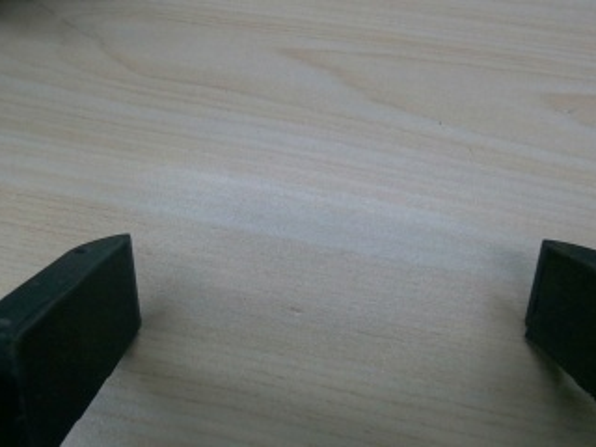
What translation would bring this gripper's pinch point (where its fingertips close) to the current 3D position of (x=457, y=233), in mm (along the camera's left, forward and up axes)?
(-43, 16, 3)

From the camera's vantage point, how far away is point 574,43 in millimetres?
170

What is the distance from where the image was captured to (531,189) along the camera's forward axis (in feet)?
0.45

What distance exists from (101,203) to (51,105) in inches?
2.04

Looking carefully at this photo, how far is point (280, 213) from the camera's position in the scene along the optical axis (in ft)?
0.43

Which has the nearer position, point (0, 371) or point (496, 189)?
point (0, 371)

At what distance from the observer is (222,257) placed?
12.5 cm

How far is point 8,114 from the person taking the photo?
0.494 feet

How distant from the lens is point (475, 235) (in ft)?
0.42

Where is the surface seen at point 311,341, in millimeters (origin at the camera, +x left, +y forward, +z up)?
(-4, 113, -33)

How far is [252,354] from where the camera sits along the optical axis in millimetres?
111

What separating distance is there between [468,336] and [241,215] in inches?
3.02

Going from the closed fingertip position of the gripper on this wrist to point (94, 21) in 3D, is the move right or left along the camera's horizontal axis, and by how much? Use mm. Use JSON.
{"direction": "left", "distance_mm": 97}

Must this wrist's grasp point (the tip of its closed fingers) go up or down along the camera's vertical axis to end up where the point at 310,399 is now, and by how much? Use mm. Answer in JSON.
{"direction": "down", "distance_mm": 40}

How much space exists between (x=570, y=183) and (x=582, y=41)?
7.6 cm

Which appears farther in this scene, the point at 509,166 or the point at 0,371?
the point at 509,166

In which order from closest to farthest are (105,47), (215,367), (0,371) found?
1. (0,371)
2. (215,367)
3. (105,47)

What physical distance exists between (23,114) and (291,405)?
0.468 ft

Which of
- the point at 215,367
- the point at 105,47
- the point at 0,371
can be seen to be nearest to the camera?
the point at 0,371

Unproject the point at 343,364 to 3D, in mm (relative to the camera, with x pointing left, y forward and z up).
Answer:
(-12, 110, -38)

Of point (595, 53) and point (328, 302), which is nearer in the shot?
point (328, 302)

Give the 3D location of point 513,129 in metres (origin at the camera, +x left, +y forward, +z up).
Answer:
(-0.079, 0.149, 0.035)

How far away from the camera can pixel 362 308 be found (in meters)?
0.12

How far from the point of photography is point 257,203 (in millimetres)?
133

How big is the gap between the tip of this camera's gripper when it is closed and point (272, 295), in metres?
0.02

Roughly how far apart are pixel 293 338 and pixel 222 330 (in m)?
0.02

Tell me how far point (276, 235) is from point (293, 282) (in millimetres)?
16
